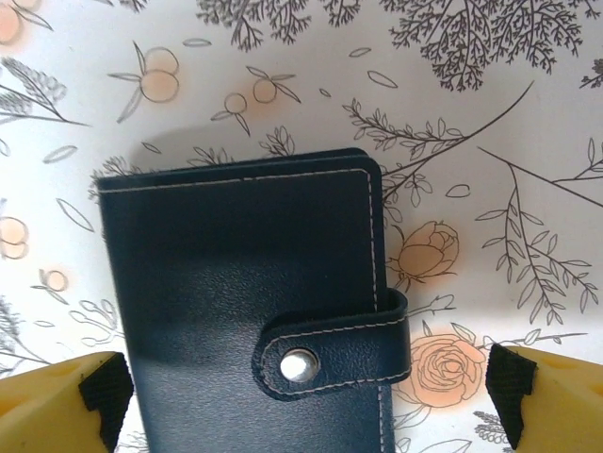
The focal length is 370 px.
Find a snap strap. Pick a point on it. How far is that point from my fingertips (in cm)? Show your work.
Where the fingertips would meet: at (308, 366), depth: about 9.3 cm
Snap strap: at (304, 359), depth: about 9.5 cm
Ahead = object depth - fingertip depth = 9.5 - 9.3 = 0.2 cm
Right of the fingertips: about -0.1 cm
Down from the fingertips: about -0.1 cm
Distance = sqrt(ahead^2 + right^2 + down^2) = sqrt(0.2^2 + (-0.1)^2 + (-0.1)^2) = 0.2 cm
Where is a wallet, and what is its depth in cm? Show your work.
Pixel: (265, 321)
Edges: (124, 331), (403, 296)
Size in pixels = sqrt((403 - 124)^2 + (331 - 296)^2) = 281 px
Real size: about 7.8 cm
Distance = focal length * real size / size in pixels = 370 * 7.8 / 281 = 10.3 cm
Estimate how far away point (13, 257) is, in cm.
11.6
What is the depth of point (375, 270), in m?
0.095
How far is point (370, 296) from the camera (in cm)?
9.6
